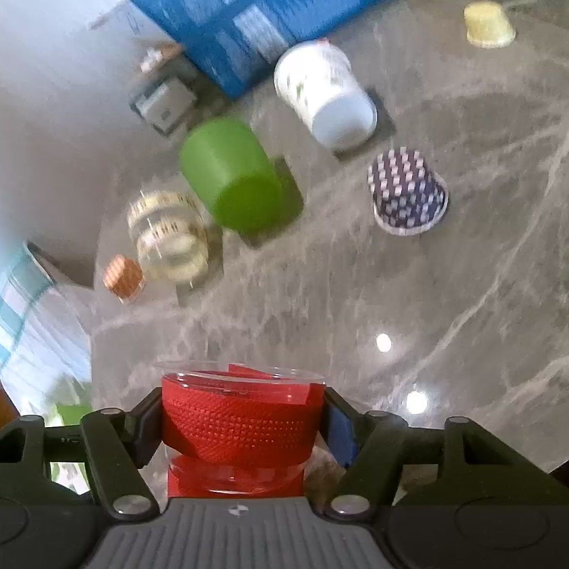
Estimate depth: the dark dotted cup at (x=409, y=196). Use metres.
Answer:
0.176 meters
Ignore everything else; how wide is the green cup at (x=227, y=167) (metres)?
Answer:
0.058 meters
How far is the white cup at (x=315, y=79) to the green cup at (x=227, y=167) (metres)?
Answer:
0.092 meters
